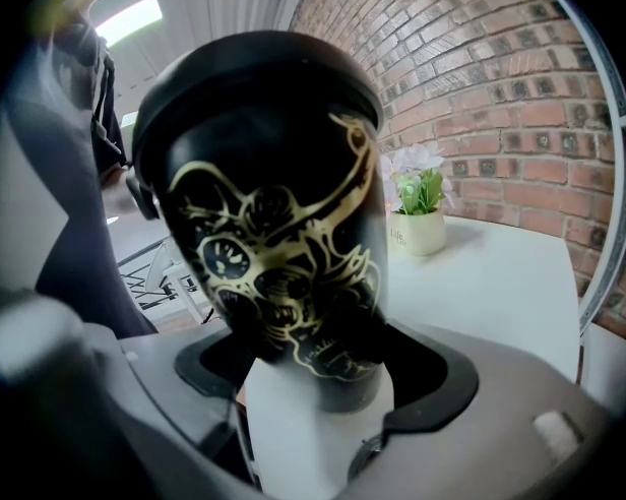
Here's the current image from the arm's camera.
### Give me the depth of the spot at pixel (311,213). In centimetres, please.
Approx. 5.1 cm.

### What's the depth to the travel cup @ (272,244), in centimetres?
Approx. 5.3 cm.

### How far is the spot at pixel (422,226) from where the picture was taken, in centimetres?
Approx. 23.3 cm.

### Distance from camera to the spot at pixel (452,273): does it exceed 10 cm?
Yes.

